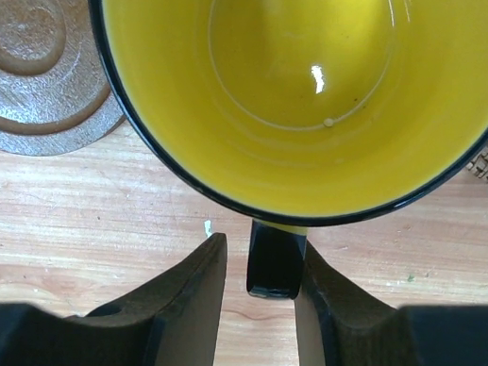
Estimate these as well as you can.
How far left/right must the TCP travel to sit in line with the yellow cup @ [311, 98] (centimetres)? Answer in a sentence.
The lateral shift required before the jaws line up with the yellow cup @ [311, 98] is 2.1 centimetres to the right.
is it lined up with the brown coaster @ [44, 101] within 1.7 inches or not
nope
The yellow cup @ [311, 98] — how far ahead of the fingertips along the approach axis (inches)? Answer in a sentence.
Only counting the approach direction, the yellow cup @ [311, 98] is forward of the fingertip plane by 1.7 inches.
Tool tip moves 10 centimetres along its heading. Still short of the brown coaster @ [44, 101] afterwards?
nope
